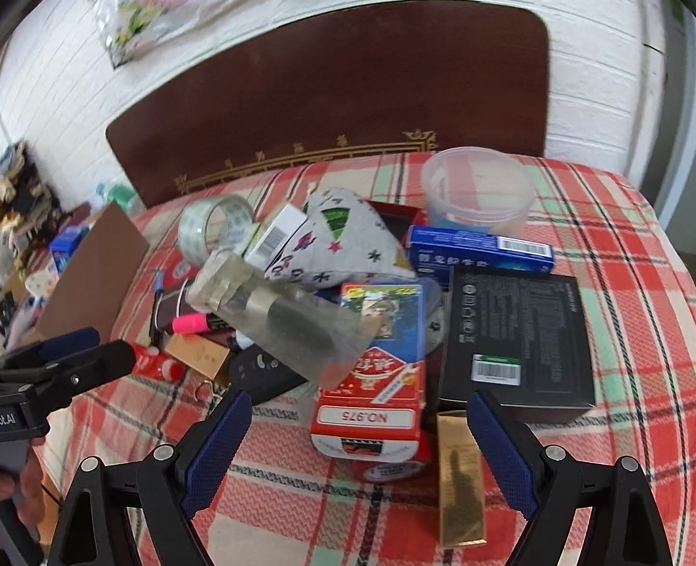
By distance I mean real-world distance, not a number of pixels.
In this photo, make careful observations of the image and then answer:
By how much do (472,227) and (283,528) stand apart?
24.3cm

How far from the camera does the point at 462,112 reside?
0.344 metres

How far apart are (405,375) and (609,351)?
175 millimetres

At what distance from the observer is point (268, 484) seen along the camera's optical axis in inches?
6.48

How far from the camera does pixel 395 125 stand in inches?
15.31

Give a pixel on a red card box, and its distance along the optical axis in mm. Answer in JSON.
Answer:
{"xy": [373, 404], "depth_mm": 146}

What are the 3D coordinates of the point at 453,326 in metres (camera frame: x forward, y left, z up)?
(0.173, -0.065, -0.026)

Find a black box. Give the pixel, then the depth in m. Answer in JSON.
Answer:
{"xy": [517, 336], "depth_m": 0.156}

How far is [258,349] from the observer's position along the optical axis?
22.7 centimetres

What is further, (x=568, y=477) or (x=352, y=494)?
(x=352, y=494)

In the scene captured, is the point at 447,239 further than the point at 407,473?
Yes

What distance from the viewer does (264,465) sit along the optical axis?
17.5 centimetres

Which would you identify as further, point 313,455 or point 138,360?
point 138,360

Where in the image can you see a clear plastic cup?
(477, 187)

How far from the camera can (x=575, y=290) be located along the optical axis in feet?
0.537

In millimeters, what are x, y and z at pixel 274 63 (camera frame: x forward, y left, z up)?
(338, 109, 326)

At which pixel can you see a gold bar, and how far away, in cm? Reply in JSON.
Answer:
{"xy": [459, 490], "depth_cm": 11.8}

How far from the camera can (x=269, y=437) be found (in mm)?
189

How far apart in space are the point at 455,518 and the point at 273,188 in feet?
1.449

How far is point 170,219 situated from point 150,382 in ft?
1.146

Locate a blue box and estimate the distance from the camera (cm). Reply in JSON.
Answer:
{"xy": [480, 249], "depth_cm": 18.7}

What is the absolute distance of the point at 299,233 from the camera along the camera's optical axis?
23.0 cm
